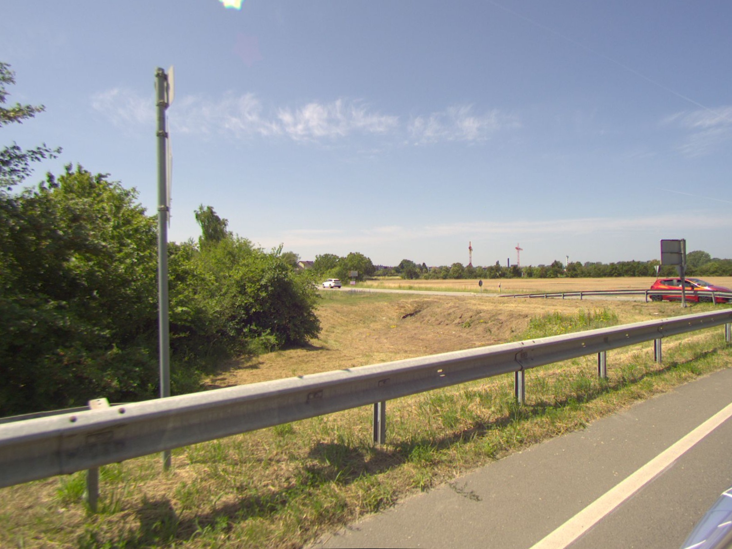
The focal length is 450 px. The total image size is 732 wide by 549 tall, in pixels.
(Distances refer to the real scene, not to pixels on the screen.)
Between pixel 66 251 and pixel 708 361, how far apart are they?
1084cm

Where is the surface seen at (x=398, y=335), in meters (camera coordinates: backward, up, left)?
(-28.45, -3.68, -2.06)

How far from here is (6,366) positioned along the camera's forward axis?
20.7ft

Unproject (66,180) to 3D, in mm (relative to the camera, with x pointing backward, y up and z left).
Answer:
(-22774, 4492, 14900)

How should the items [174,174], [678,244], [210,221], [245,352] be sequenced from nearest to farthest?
[174,174]
[245,352]
[678,244]
[210,221]

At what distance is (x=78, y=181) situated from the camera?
20.6 meters

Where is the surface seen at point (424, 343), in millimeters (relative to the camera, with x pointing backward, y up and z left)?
(-25320, -3729, -3294)

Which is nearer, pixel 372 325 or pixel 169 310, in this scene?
pixel 169 310

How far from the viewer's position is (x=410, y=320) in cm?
3306

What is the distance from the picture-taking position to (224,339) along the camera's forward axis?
45.7 ft

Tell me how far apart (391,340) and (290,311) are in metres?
12.0

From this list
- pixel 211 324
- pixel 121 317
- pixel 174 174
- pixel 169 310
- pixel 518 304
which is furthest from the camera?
pixel 518 304

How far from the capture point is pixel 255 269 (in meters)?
15.1

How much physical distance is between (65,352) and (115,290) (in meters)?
3.07

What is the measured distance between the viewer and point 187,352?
11349mm

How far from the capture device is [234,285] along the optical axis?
590 inches

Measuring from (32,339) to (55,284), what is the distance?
8.34ft

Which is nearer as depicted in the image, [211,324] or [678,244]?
[211,324]

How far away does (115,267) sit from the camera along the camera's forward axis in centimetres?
994

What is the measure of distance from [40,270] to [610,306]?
2315 cm

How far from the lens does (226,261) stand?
15853mm

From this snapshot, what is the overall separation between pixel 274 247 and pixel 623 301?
21490 mm
